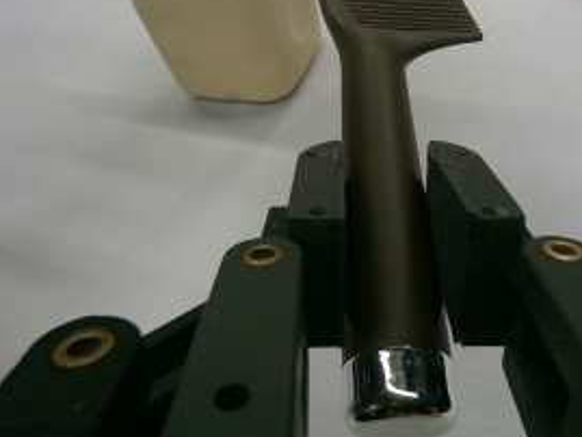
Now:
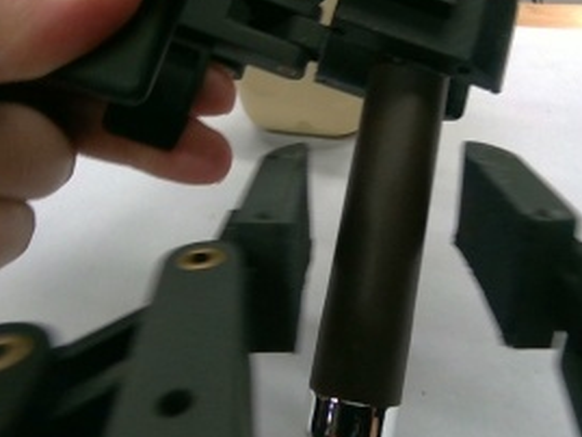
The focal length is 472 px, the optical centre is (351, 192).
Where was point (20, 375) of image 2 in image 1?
on the gripper
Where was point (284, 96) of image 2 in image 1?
[212, 65]
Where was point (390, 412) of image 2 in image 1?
hidden
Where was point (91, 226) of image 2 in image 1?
[38, 204]
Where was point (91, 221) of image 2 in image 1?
[38, 200]
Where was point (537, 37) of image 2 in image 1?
out of view
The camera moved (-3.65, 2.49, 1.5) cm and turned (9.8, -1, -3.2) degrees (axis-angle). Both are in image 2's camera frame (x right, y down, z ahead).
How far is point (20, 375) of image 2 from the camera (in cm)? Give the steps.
Same point in image 1: it moves with the camera, so can't triangulate
Depth ≈ 5.4 cm
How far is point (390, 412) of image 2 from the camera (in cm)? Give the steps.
Same point in image 1: hidden, so can't triangulate
Depth ≈ 10.1 cm
